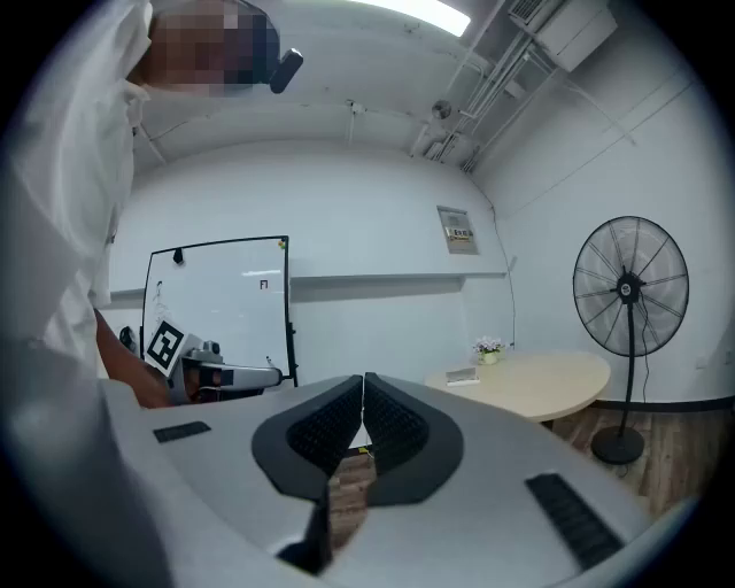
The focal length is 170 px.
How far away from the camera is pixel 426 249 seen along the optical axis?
150.3 centimetres

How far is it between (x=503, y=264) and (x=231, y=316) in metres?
2.62

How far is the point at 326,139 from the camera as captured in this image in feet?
5.26

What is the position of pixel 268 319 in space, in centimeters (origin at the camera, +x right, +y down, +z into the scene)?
(-59.9, 18.0, 96.0)

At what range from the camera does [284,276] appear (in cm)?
104.1

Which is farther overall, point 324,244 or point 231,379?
point 324,244

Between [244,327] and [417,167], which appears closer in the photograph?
[244,327]

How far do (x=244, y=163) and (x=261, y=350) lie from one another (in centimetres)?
182.6

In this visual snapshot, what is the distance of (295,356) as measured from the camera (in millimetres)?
1212

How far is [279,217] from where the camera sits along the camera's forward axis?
127.1cm

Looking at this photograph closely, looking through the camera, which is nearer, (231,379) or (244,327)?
(231,379)

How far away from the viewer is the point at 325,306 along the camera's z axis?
1.35m

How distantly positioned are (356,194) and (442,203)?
963mm

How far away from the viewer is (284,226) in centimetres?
126.1

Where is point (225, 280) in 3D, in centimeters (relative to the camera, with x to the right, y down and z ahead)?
(-92.0, -6.1, 94.6)

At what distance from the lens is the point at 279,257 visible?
106.0 centimetres

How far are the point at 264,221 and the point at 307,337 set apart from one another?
994 millimetres

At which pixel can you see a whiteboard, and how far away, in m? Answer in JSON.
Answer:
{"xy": [219, 300], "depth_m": 0.913}
